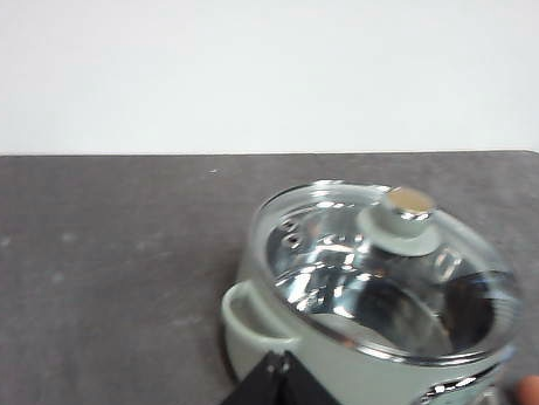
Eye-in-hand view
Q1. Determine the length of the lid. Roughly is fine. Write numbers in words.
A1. Twenty-three centimetres

